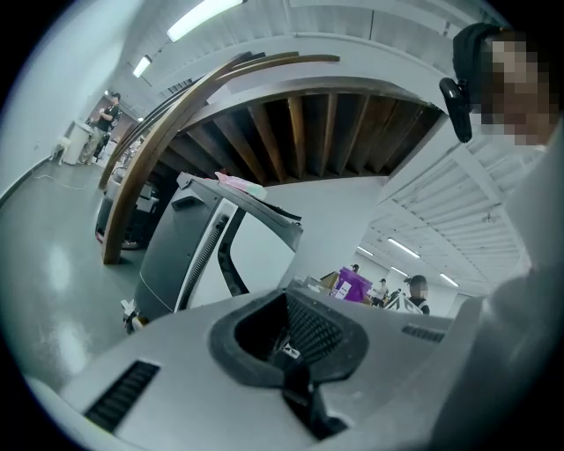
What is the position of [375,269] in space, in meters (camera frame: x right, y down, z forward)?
(3.455, 1.708, 4.206)

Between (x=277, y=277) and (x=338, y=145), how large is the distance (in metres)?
1.408

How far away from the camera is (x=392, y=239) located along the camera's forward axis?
3.210 meters

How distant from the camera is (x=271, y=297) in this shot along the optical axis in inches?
3.68

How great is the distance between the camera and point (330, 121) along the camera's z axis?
896mm

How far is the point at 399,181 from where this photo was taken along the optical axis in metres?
1.407

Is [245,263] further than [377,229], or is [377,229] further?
[377,229]

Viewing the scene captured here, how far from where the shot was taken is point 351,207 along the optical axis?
167.0cm

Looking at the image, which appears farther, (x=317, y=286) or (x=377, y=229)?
(x=377, y=229)

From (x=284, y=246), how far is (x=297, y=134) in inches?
40.73

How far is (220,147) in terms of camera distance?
117.2 cm

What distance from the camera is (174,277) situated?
0.445 metres

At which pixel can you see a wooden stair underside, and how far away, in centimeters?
(300,124), 97.8 centimeters

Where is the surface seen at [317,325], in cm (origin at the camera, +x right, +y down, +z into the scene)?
(2.1, 6.2, 6.8)

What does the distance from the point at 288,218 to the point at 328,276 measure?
0.855 metres

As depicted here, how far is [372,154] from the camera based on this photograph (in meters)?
1.375

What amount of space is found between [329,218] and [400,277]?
5.000 meters
